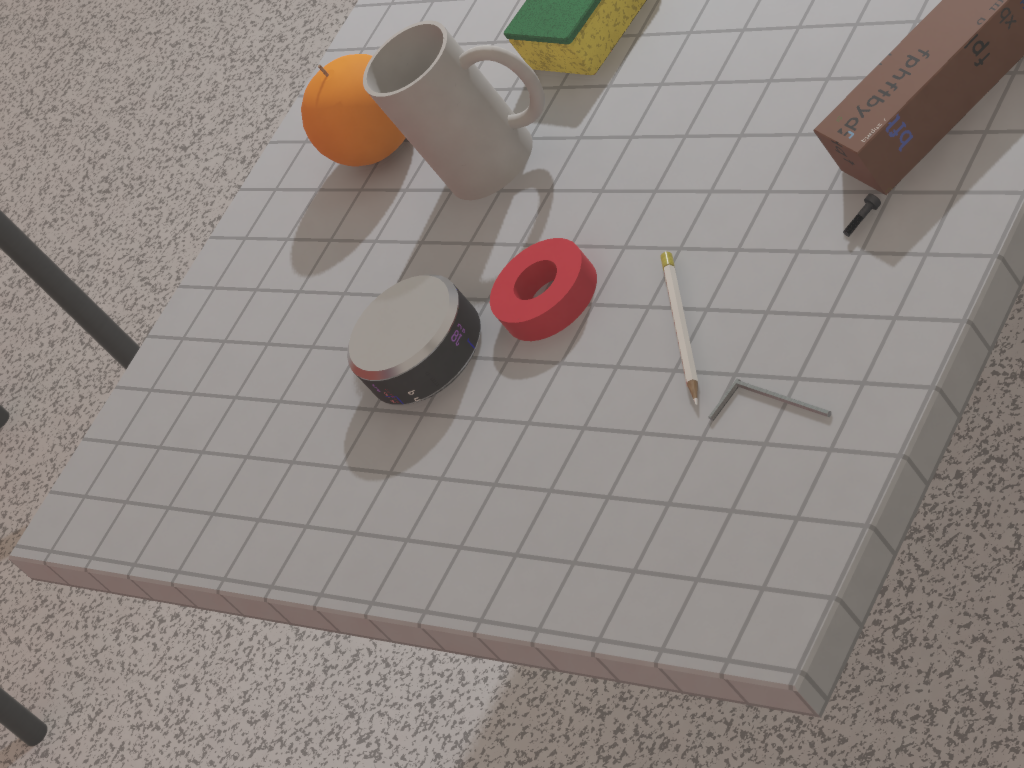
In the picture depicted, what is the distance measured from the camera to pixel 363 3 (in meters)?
2.031

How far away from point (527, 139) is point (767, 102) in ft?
0.613

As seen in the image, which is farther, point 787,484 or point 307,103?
point 307,103

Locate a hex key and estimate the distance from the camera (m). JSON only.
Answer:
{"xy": [765, 393], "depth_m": 1.504}

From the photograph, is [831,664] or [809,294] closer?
[831,664]

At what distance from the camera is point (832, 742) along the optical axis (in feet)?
7.000

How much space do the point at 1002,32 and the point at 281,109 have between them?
1774 mm

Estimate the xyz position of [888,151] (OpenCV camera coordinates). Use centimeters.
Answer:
(21.9, -13.5, 154.4)

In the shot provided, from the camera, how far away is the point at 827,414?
1466 millimetres

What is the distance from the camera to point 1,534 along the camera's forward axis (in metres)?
2.988

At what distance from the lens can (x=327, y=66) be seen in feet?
6.091

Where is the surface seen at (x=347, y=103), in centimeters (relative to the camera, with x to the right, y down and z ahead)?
(-11.3, -19.3, 182.9)

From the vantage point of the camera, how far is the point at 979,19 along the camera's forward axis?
1.547 m

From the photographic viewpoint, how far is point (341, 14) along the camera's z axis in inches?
129.47

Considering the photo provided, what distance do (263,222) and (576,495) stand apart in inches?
18.40

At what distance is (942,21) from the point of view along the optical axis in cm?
156.5

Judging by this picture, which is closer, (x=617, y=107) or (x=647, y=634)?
(x=647, y=634)

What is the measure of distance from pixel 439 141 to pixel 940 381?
0.446 metres
